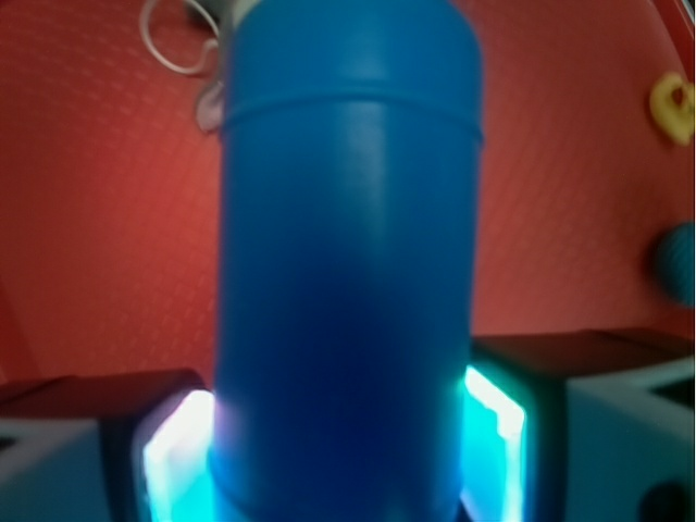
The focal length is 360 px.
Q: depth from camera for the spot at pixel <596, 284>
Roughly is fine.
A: 0.17 m
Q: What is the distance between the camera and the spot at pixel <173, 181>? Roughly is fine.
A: 0.15 m
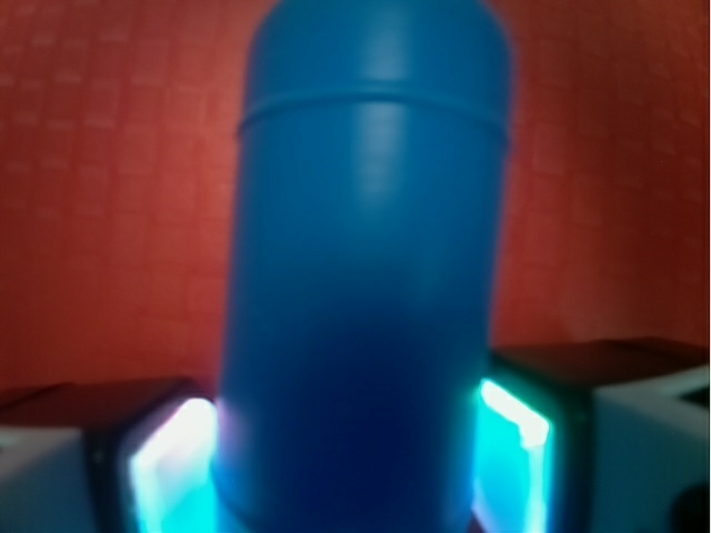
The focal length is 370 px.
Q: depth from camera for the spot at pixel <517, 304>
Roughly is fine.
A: 0.08 m
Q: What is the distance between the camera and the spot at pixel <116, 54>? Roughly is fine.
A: 0.07 m
